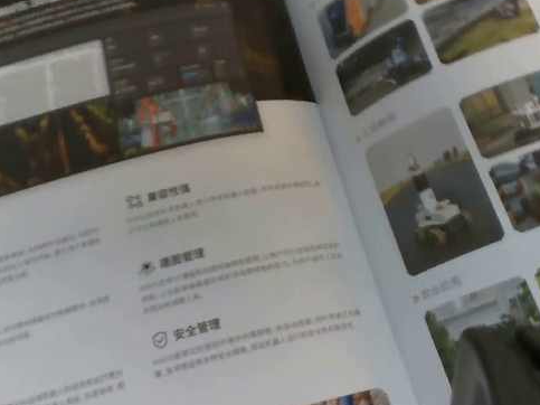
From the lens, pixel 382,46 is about 31 cm away.
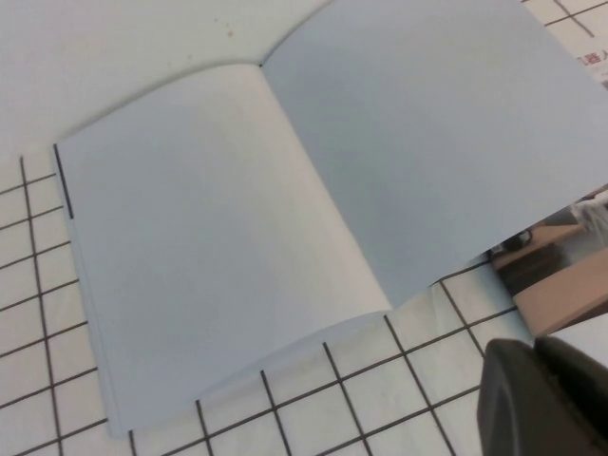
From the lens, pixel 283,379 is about 41 cm away.
